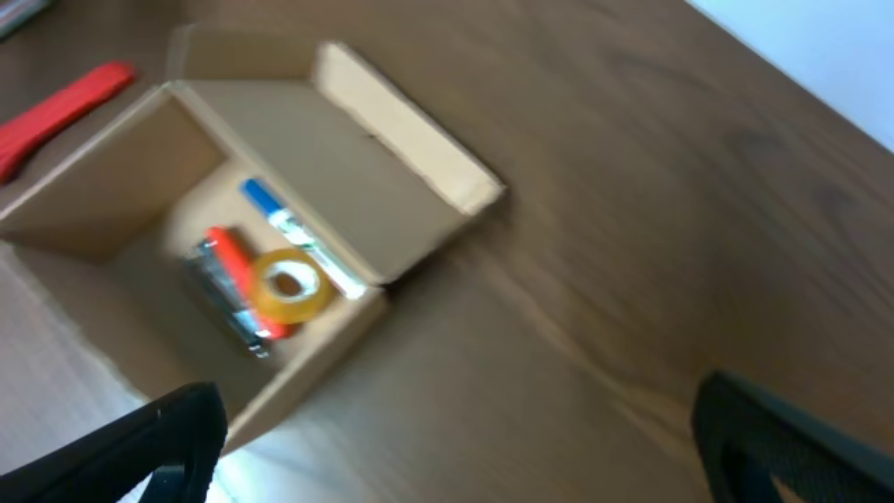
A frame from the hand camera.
<question>how far forward must the claw go to be level with the box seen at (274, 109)
Options: 81.6 cm | 39.3 cm | 56.7 cm | 27.3 cm</question>
<answer>27.3 cm</answer>
<question>Vertically, in the gripper's view, how far is the box from the jaws' center line?
Options: up: 2.7 cm | down: 2.7 cm</question>
<answer>up: 2.7 cm</answer>
<question>Left or right of the claw is the box?
Options: left | right</question>
<answer>left</answer>
